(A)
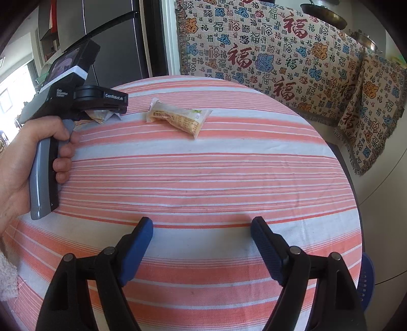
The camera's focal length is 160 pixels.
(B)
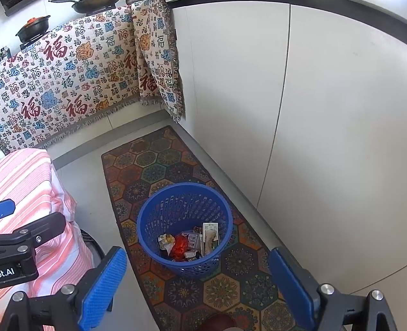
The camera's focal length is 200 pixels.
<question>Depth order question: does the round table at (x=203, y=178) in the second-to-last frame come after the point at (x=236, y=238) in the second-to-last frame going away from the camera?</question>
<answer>yep</answer>
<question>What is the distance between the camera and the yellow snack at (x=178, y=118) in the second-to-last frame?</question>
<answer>7.2 inches</answer>
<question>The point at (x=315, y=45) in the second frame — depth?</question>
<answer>10.5 inches</answer>
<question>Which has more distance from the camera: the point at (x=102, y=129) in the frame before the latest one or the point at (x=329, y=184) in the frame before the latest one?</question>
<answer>the point at (x=102, y=129) in the frame before the latest one</answer>
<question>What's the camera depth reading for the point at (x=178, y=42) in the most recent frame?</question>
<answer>26.5 inches</answer>
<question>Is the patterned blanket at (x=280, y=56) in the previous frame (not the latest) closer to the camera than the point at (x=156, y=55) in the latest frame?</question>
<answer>yep</answer>
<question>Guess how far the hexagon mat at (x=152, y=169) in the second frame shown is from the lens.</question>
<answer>38.7 inches</answer>
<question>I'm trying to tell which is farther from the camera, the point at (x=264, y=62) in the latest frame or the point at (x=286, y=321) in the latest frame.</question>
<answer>the point at (x=286, y=321) in the latest frame</answer>
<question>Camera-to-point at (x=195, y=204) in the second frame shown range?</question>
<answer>24.7 inches</answer>
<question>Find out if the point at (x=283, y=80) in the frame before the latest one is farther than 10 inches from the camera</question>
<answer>yep</answer>
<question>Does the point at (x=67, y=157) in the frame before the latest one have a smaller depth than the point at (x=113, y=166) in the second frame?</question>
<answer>yep</answer>
